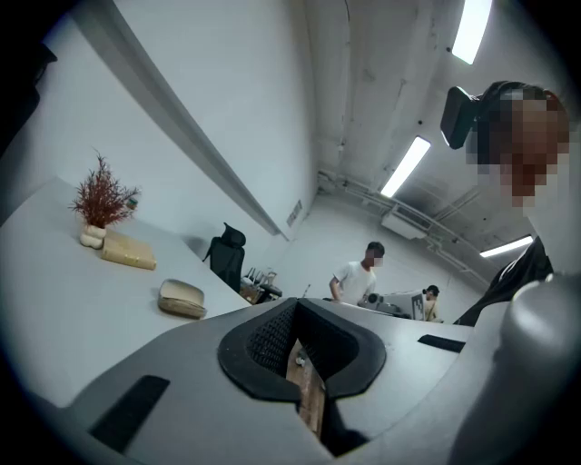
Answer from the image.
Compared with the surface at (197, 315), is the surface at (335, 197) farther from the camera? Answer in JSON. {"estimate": true}
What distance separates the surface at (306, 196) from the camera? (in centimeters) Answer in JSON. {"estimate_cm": 298}
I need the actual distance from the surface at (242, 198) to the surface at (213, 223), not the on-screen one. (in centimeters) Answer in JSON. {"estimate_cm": 45}
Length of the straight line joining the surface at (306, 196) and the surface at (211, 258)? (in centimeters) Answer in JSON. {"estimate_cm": 242}
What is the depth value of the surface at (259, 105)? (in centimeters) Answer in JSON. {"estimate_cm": 92}
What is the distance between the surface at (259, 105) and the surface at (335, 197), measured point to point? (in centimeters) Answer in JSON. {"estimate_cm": 299}
